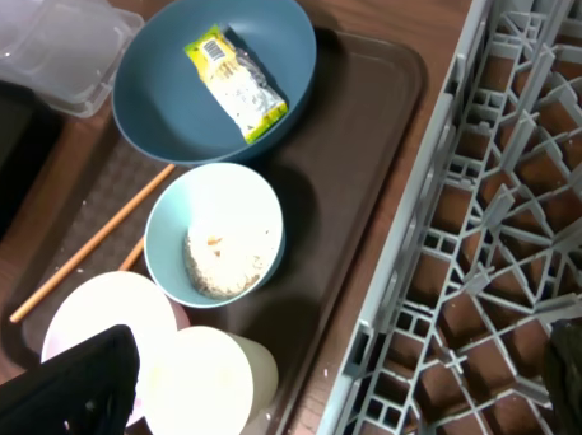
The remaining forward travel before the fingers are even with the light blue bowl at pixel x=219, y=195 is 264mm.
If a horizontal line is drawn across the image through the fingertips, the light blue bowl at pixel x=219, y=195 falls above it.
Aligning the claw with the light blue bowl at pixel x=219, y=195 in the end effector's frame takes 102mm left and 70mm down.
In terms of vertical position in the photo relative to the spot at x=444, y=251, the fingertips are further down.
